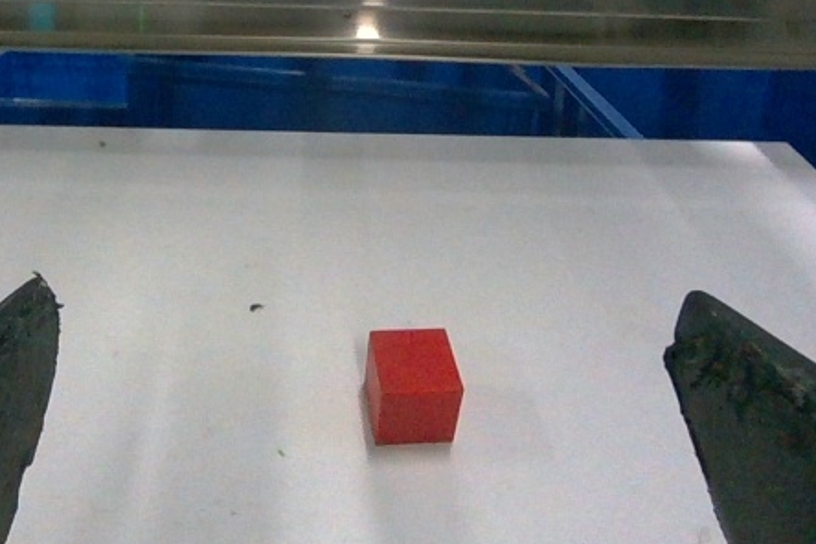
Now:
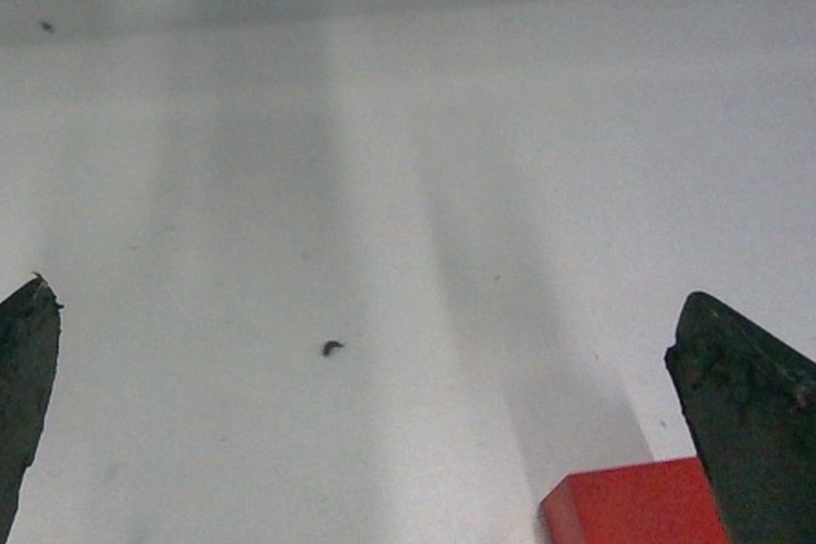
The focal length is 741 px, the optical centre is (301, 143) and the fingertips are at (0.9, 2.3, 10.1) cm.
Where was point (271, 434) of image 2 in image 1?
[213, 342]
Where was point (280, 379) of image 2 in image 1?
[223, 318]
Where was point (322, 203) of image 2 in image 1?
[262, 242]
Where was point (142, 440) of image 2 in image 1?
[136, 339]
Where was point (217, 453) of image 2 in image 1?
[181, 347]
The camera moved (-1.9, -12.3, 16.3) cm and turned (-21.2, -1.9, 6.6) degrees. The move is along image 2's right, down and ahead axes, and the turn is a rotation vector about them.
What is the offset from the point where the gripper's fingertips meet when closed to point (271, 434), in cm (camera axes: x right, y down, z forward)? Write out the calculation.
Match in image 1: (213, 342)
Lens distortion: small
With the camera's turn undone = (213, 342) rotated by (21.2, 1.9, -6.6) degrees = (247, 70)
Disparity in y = 70 - 434 = -364 px
Pixels from centre = 70 - 143 = -73 px
Depth = (focal length × move down - pixels from centre × move ahead) / disparity = (741 × (-12.3) - (-73) × 16.3) / (-364) = (-9114.3 - (-1189.9)) / (-364) = -7924.4 / (-364) = 21.8 cm
Right of the camera = (x - centre x) × depth / focal length = (271 - 301) × 21.8 / 741 = -0.9 cm
Down from the camera = (y - centre y) × depth / focal length = (434 - 143) × 21.8 / 741 = 8.6 cm
From the fingertips = (right, down, depth) - fingertips = (-0.9, 8.6, 21.8) - (0.9, 2.3, 10.1) = (-1.8, 6.3, 11.7) cm
Between the fingers? no
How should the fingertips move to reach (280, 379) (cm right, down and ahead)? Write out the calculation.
Match in image 1: (223, 318)
Lens distortion: small
With the camera's turn undone = (223, 318) rotated by (21.2, 1.9, -6.6) degrees = (254, 47)
Disparity in y = 47 - 379 = -332 px
Pixels from centre = 47 - 143 = -96 px
Depth = (focal length × move down - pixels from centre × move ahead) / disparity = (741 × (-12.3) - (-96) × 16.3) / (-332) = (-9114.3 - (-1564.8)) / (-332) = -7549.5 / (-332) = 22.7 cm
Right of the camera = (x - centre x) × depth / focal length = (280 - 301) × 22.7 / 741 = -0.6 cm
Down from the camera = (y - centre y) × depth / focal length = (379 - 143) × 22.7 / 741 = 7.2 cm
From the fingertips = (right, down, depth) - fingertips = (-0.6, 7.2, 22.7) - (0.9, 2.3, 10.1) = (-1.5, 4.9, 12.6) cm
Between the fingers? no
